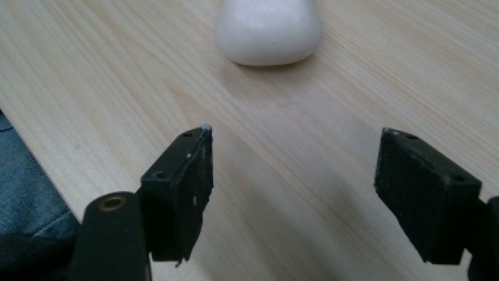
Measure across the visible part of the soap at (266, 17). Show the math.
True size ≈ 4.7 cm
Edges: (217, 17), (319, 17)
Apparent size = 319 - 217 = 102 px
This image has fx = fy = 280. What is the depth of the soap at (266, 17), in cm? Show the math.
Distance from the camera = focal length * true size / apparent size = 280 * 4.7 / 102 = 12.9 cm
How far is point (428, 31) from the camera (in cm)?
15.2
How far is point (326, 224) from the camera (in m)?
0.12
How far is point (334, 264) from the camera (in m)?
0.11
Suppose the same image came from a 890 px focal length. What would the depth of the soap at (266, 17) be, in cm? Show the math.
Distance from the camera = focal length * true size / apparent size = 890 * 4.7 / 102 = 41.0 cm
